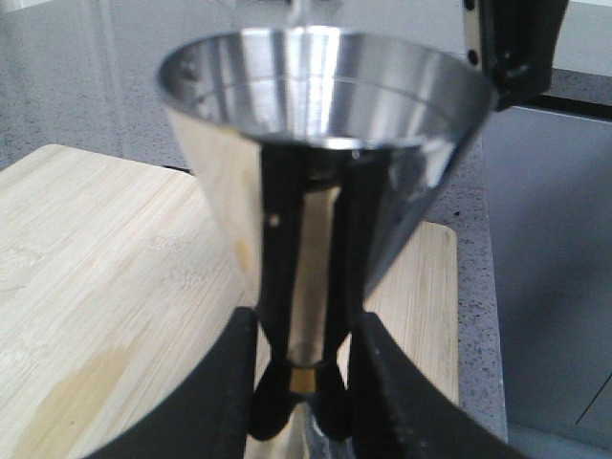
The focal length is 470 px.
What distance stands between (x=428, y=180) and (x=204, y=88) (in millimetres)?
61

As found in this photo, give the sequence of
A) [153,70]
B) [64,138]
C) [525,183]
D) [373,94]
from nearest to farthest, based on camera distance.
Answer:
[373,94], [64,138], [153,70], [525,183]

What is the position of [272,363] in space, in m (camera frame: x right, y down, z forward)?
(-0.008, 0.036, 0.110)

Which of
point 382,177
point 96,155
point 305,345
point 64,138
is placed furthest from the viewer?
point 64,138

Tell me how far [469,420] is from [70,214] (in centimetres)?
24.8

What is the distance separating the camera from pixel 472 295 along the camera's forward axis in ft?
0.85

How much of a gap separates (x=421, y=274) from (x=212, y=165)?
0.18 metres

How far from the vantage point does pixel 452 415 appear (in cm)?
7.4

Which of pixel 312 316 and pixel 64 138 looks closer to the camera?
pixel 312 316

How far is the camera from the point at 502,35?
123mm

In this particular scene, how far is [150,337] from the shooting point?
0.20m

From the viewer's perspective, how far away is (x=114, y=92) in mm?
454

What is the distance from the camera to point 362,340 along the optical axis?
0.338 feet

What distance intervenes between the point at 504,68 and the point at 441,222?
199 millimetres

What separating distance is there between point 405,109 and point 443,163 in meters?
0.02

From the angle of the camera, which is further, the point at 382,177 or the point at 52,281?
the point at 52,281

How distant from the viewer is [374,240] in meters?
0.09

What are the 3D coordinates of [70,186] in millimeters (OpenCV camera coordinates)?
(-142, -14, 285)

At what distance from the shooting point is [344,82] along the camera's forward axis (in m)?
0.14

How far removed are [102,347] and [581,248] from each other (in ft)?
2.40

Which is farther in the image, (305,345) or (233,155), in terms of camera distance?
(305,345)

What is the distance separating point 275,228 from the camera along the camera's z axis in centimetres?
8.2

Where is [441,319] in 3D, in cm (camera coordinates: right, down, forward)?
(6.2, 5.1, 21.9)
